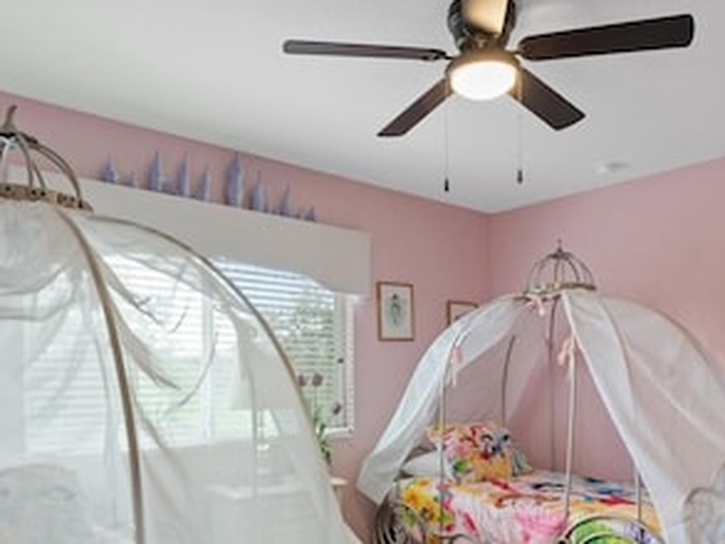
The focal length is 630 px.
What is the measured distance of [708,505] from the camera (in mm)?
2402

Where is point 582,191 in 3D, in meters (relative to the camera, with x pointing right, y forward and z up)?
(1.55, 4.37, 0.53)

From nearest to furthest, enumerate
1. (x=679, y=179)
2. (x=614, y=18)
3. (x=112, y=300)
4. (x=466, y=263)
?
(x=112, y=300), (x=614, y=18), (x=679, y=179), (x=466, y=263)

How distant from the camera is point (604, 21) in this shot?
7.65 feet

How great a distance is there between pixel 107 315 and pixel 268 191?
2.65m

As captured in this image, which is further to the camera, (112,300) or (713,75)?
(713,75)

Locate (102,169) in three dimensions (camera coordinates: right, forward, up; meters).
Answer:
(-1.25, 3.29, 0.47)

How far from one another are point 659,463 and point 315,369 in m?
2.10

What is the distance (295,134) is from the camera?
3.48 meters

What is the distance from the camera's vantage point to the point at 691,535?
229 cm

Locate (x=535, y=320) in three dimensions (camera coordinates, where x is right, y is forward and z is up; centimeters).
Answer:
(119, 418, -35)

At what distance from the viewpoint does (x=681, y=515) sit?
2305 mm

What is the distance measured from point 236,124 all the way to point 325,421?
1.77 m

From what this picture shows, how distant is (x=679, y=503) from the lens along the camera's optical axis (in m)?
2.34

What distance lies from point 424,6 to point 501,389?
2782 mm

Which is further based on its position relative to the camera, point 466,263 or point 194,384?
point 466,263

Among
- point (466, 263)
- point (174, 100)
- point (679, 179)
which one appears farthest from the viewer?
point (466, 263)

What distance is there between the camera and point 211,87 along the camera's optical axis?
2962 millimetres

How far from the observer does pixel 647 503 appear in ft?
9.13

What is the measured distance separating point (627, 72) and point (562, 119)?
647 mm

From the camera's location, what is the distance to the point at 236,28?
97.4 inches

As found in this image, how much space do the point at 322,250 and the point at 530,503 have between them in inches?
74.5

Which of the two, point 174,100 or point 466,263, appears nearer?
point 174,100
